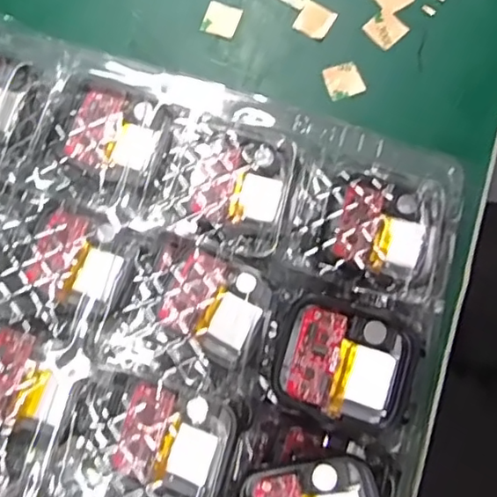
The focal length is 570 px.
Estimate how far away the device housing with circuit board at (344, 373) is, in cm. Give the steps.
Edges: (277, 350), (410, 381)
Physical size: about 4.6 cm
Size in pixels = sqrt((410 - 277)^2 + (381 - 350)^2) = 137 px
Depth = focal length * physical size / size in pixels = 570 * 4.6 / 137 = 19.1 cm
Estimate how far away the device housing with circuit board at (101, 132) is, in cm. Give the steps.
Edges: (55, 112), (163, 153)
Physical size: about 4.5 cm
Size in pixels = sqrt((163 - 55)^2 + (153 - 112)^2) = 116 px
Depth = focal length * physical size / size in pixels = 570 * 4.5 / 116 = 22.1 cm
